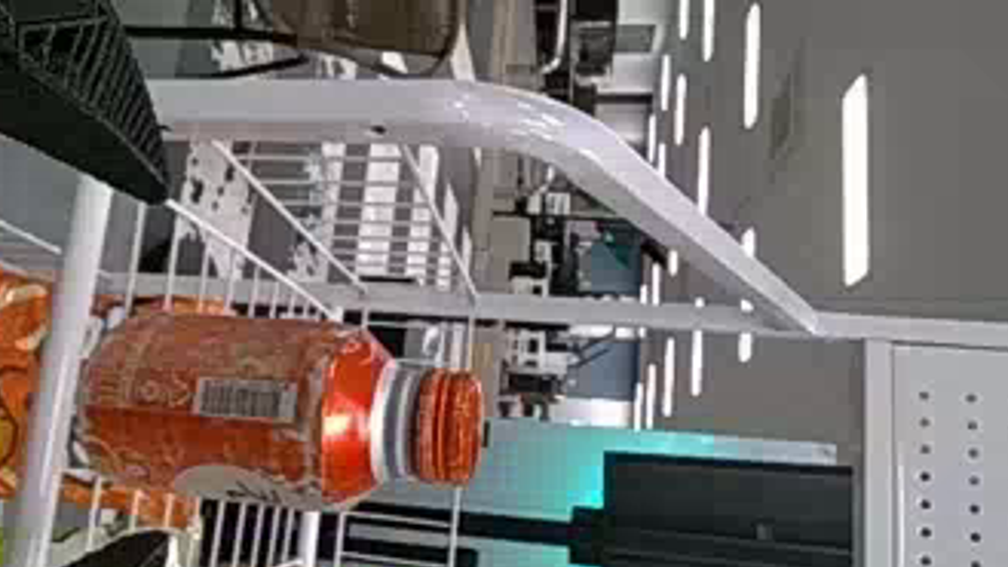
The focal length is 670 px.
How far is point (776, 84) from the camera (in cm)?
591.2
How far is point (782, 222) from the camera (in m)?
5.287
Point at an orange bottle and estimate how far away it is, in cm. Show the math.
Position in the image: (243, 409)
Opposite edges: (80, 398), (480, 427)
Span in pixels = sqrt((480 - 80)^2 + (427 - 398)^2) = 401 px
Real span ≈ 13.0 cm
Distance from the camera = focal length * real span / span in pixels = 670 * 13.0 / 401 = 21.7 cm
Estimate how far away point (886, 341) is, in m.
0.408
